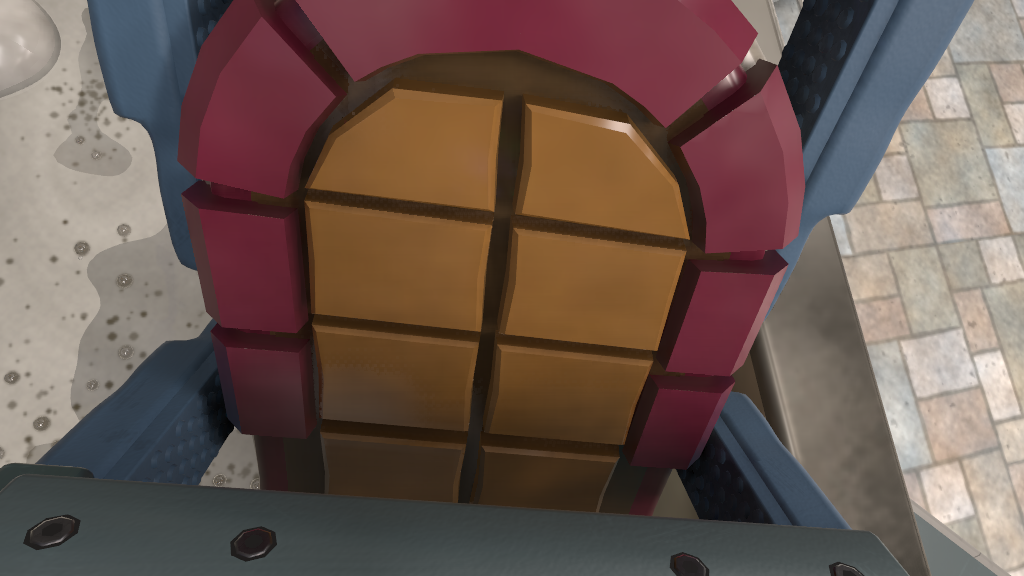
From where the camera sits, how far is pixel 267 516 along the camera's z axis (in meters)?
0.068

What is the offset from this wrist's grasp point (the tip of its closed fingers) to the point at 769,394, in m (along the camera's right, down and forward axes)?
(0.096, 0.018, 0.025)

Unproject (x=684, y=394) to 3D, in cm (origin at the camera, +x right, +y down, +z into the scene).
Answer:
(3.2, 2.0, 10.8)

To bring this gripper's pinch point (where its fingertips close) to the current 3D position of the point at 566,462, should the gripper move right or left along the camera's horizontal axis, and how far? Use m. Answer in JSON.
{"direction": "right", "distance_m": 0.023}

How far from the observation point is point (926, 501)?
1157mm

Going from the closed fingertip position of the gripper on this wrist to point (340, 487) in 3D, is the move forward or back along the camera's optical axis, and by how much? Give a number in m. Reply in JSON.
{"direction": "back", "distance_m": 0.043}

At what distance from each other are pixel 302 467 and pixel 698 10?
111mm

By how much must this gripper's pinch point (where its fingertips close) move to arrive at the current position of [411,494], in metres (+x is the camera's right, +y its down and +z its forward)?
(-0.009, 0.027, -0.041)

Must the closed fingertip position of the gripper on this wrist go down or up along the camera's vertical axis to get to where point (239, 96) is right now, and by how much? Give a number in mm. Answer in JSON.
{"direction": "up", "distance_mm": 41}

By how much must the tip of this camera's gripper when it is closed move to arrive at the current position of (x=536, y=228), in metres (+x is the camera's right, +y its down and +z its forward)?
(0.016, -0.025, -0.074)

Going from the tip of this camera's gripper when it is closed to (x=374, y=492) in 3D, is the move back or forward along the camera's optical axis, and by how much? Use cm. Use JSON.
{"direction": "back", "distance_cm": 4.2}

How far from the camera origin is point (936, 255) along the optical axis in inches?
51.27

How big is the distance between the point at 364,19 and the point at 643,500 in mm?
112

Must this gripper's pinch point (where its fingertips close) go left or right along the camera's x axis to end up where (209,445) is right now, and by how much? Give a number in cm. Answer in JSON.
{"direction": "left", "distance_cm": 4.9}

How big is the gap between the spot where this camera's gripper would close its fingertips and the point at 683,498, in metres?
0.140

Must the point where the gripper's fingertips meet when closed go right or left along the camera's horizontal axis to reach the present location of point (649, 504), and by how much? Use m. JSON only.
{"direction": "right", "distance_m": 0.044}

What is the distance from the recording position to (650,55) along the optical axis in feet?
0.242

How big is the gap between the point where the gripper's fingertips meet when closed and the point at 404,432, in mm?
50

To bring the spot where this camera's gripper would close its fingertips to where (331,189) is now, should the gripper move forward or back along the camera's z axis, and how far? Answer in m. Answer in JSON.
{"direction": "back", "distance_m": 0.080}

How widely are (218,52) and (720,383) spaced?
0.320ft
